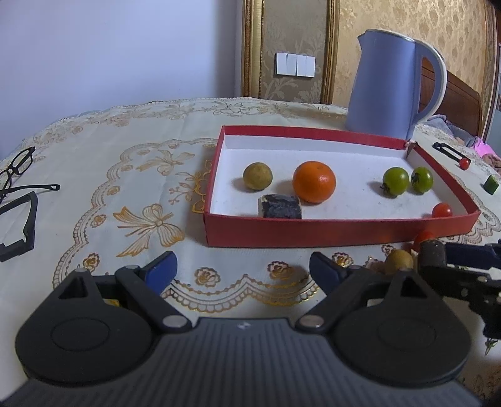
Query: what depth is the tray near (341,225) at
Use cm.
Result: I'd estimate 15.7 centimetres.
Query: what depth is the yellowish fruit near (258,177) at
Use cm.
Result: I'd estimate 22.4 centimetres.
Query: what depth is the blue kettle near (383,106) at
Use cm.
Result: I'd estimate 34.7 centimetres.
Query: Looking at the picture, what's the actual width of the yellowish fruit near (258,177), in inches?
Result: Somewhere near 1.1 inches.
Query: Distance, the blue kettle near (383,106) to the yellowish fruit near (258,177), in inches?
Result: It comes to 12.1 inches.
